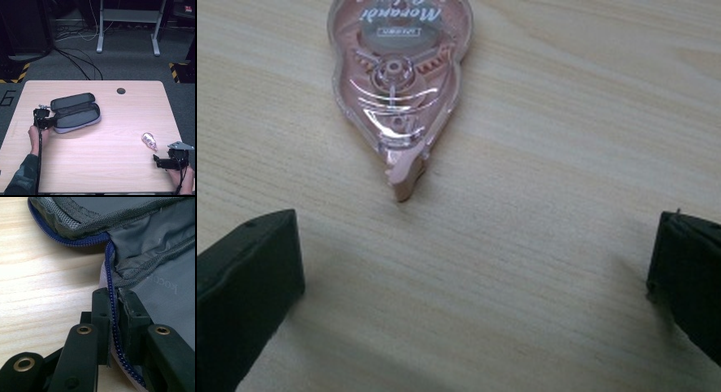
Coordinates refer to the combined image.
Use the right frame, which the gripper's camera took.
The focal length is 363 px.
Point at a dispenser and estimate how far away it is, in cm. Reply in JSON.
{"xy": [397, 83], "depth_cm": 11.8}
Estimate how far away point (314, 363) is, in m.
0.092
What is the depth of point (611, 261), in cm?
10.3
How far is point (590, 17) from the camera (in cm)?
14.7
